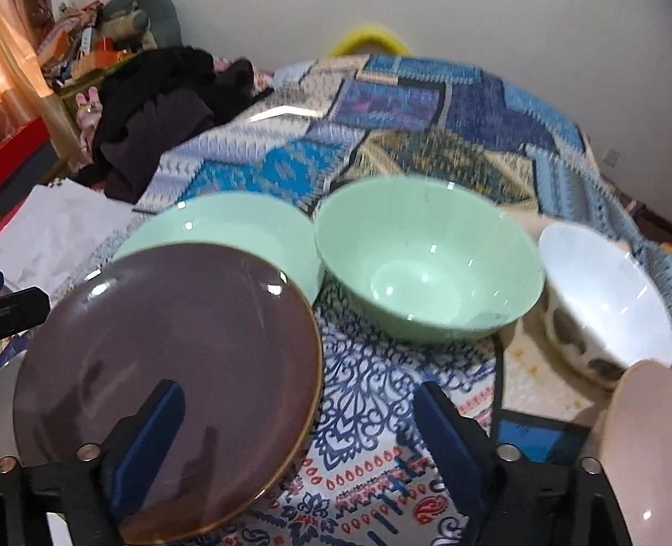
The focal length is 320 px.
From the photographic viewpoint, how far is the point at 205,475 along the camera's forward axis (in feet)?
0.38

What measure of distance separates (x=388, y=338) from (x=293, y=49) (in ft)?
4.87

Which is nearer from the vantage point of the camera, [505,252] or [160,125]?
[505,252]

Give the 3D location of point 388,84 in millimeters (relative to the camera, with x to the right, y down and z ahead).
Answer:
(115, -385, 580)

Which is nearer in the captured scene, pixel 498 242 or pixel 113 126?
pixel 498 242

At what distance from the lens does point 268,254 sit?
9.92 inches

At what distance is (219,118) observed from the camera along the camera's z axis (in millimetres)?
570

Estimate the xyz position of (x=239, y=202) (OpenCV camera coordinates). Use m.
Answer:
(-0.089, -0.067, 0.291)

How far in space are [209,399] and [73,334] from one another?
112 mm

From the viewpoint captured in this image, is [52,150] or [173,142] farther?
[52,150]

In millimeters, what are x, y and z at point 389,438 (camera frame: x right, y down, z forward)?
(28, 79, 142)

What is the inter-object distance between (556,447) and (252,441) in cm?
16.5

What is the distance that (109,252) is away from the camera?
14.10 inches

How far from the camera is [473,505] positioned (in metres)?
0.06

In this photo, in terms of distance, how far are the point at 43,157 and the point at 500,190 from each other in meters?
1.12

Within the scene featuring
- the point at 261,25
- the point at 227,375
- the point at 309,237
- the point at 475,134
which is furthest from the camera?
the point at 261,25

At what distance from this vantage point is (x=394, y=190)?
9.42 inches

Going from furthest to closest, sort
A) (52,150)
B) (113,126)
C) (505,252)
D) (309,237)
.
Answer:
(52,150) → (113,126) → (309,237) → (505,252)

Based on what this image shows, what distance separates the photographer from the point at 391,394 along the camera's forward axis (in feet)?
0.52

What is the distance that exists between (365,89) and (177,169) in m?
0.39

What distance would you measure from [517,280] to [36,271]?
729mm

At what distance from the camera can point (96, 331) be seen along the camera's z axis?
0.17 m

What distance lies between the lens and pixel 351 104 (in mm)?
553
